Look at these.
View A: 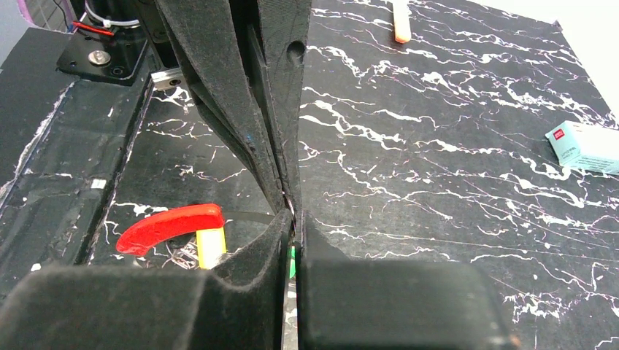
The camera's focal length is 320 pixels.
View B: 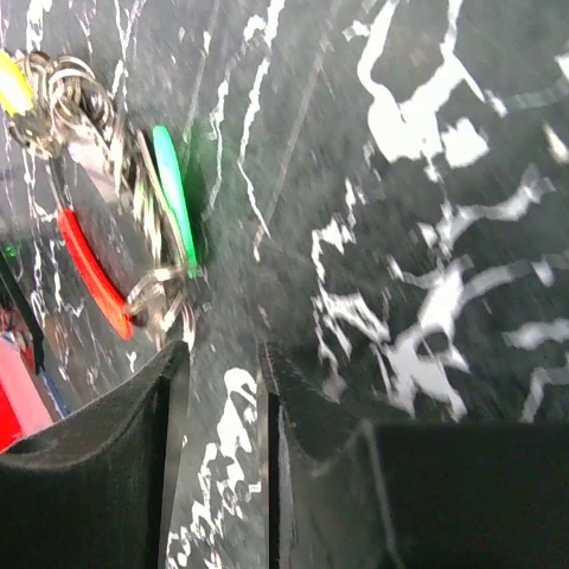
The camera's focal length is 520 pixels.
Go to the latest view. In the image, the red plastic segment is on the left.
